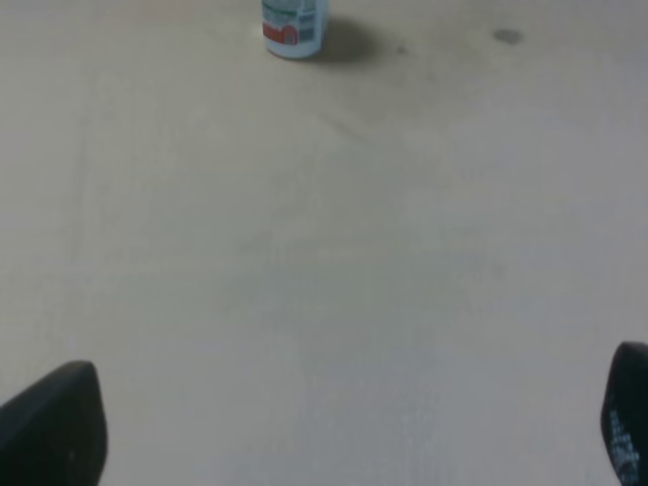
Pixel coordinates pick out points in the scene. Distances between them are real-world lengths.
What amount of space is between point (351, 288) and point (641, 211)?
207 mm

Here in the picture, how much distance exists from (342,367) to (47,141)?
0.261 m

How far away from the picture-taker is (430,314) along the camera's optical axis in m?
0.374

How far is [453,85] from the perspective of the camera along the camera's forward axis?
1.567 feet

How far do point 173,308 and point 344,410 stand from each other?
11.8cm

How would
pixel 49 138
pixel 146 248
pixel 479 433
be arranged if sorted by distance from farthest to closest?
pixel 49 138 > pixel 146 248 > pixel 479 433

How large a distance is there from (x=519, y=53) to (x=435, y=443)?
1.061 feet

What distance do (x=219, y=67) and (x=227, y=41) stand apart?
0.030m

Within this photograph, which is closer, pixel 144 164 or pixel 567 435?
pixel 567 435

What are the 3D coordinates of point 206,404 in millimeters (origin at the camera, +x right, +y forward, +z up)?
(-64, 339, -90)

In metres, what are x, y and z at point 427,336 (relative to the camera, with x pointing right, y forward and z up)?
(0.062, 0.366, -0.057)

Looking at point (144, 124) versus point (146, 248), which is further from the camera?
point (144, 124)

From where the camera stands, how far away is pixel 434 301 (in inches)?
14.90

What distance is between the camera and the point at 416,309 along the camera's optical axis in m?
0.375

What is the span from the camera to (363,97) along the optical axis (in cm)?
46.8

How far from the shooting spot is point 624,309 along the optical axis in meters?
0.381

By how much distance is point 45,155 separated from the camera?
0.426 meters

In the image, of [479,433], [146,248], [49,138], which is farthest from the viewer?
[49,138]

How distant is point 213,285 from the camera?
0.379 metres

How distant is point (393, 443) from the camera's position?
33.2 centimetres

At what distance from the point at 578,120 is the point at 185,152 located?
0.289m

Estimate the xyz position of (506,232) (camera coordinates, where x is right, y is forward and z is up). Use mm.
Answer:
(121, 407, 5)
